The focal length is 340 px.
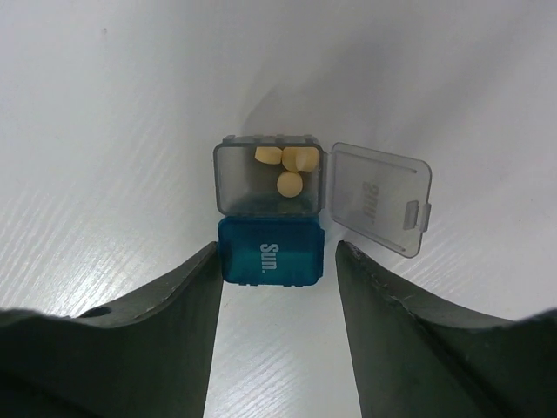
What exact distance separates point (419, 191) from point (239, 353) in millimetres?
134

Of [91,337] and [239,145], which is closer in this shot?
[91,337]

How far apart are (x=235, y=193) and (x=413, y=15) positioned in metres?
0.090

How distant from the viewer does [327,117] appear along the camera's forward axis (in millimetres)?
133

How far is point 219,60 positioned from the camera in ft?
0.418

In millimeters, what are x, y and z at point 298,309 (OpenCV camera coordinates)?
(8, 48, 166)

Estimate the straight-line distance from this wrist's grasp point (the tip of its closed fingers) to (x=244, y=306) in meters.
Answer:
0.039

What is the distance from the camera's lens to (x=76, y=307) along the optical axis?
6.85 inches

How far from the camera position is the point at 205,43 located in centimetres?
12.6

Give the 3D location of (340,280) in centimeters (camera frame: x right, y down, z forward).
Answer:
(2.5, 3.0, 14.5)

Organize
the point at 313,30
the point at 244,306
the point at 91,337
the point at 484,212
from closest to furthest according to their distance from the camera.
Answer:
the point at 91,337
the point at 313,30
the point at 484,212
the point at 244,306

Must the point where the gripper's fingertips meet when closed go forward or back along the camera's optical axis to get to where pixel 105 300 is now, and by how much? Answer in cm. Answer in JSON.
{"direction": "forward", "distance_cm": 2.1}

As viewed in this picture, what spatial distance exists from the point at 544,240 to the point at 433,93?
8.2cm

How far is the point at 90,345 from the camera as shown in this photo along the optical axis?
0.048 metres

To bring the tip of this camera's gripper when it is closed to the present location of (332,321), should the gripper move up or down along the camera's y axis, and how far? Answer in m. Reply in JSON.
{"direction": "down", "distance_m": 0.038}

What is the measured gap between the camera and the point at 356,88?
12.8 cm

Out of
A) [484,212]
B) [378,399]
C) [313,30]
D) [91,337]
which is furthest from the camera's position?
[484,212]

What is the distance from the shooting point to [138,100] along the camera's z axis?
134 mm

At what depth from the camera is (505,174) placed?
136 mm

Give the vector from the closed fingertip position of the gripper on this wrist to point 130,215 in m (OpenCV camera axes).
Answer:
(-0.067, -0.015, 0.003)

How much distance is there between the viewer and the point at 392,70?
0.125 metres

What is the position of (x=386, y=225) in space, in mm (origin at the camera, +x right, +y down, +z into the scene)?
(30, 4, 98)

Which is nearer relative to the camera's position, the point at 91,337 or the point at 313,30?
the point at 91,337

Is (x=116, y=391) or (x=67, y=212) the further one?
(x=67, y=212)

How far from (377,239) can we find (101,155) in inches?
4.63

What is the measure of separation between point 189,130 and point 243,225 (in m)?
0.046

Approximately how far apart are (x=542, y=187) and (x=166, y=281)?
14.8 cm
